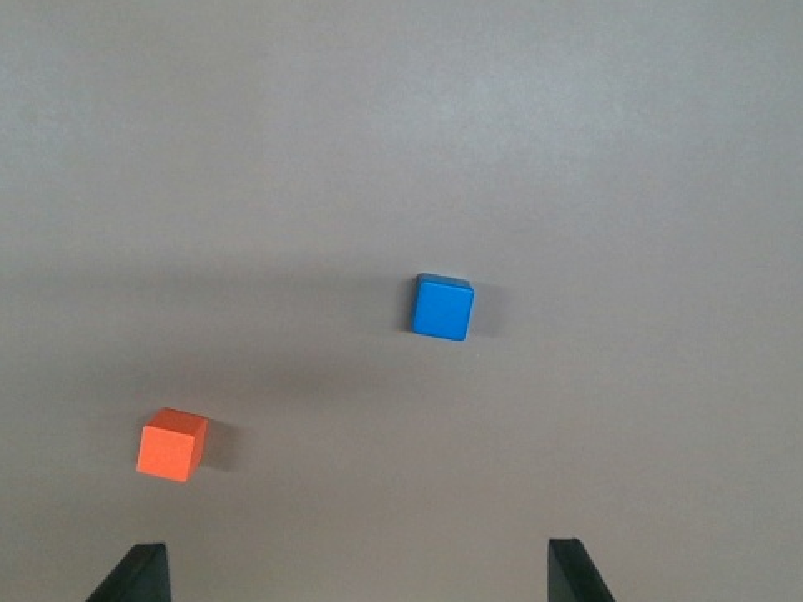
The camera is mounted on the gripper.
<question>How far is the blue block beyond where the jaws currently end, along the gripper axis, in centimeters?</question>
<answer>About 42.7 cm, forward only.</answer>
<question>To point the jaws dead-on at the blue block, how much should they move horizontally and vertically in the gripper's own frame, in centimeters?</question>
<answer>5.2 cm right and 2.7 cm up.</answer>
